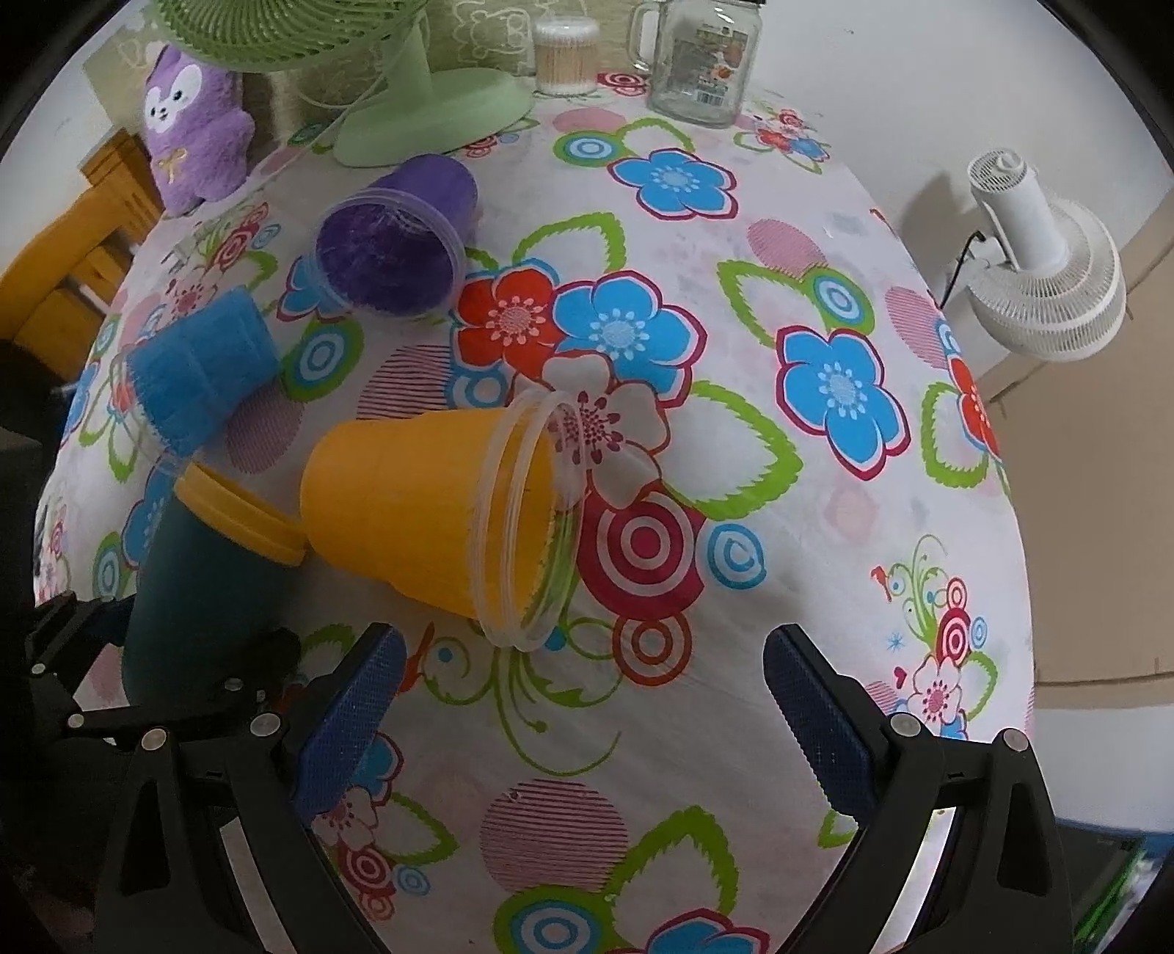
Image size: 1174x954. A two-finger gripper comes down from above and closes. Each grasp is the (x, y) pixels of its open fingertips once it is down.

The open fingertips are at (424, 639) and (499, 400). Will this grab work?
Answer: Yes

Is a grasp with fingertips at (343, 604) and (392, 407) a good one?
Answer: Yes

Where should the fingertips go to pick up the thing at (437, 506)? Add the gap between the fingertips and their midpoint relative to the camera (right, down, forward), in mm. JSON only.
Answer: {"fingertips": [[403, 646], [453, 390]], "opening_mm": 84, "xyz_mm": [-49, 3, 133]}

